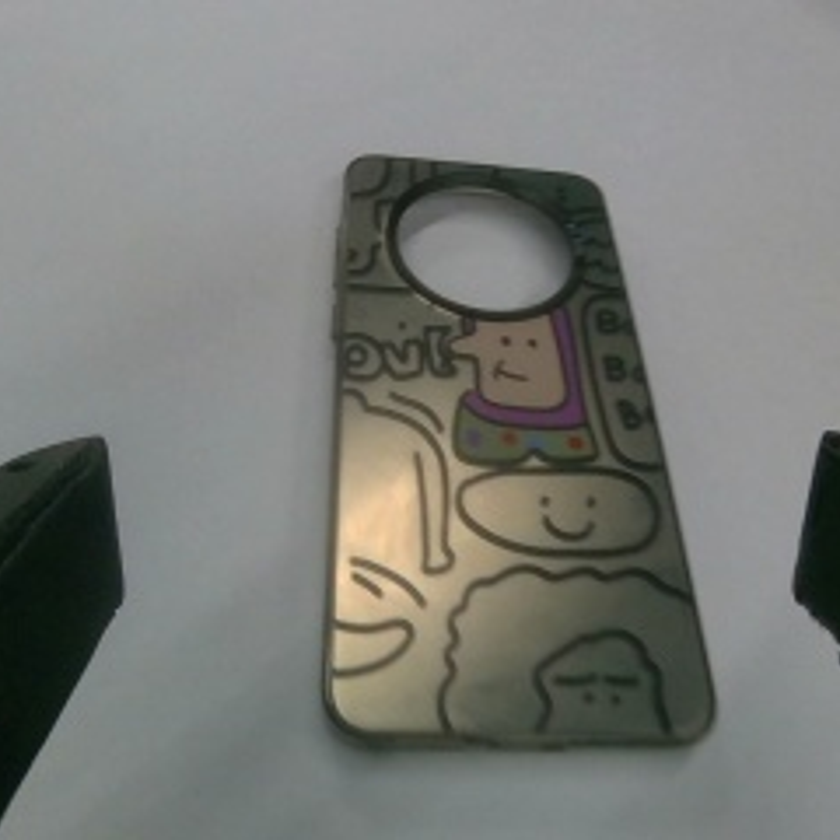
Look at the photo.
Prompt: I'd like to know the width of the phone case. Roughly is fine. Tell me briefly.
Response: Best guess: 77 mm.

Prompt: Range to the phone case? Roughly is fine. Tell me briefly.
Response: Close to 154 mm.

